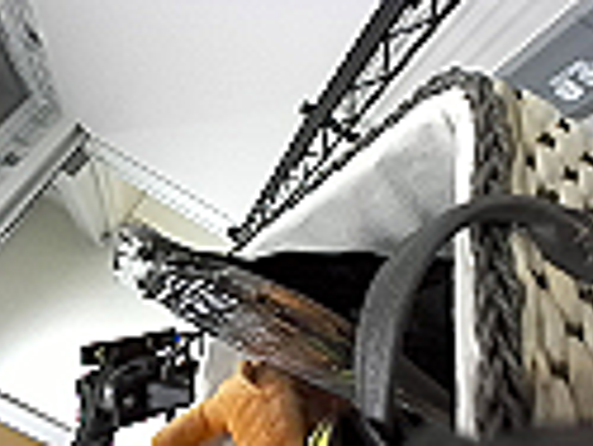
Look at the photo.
which nearer the spot at [78, 277] vs the spot at [495, 49]	the spot at [495, 49]
the spot at [424, 73] compared to the spot at [282, 139], nearer	the spot at [424, 73]
spatial distance the spot at [282, 139] to the spot at [59, 59]	0.730 metres
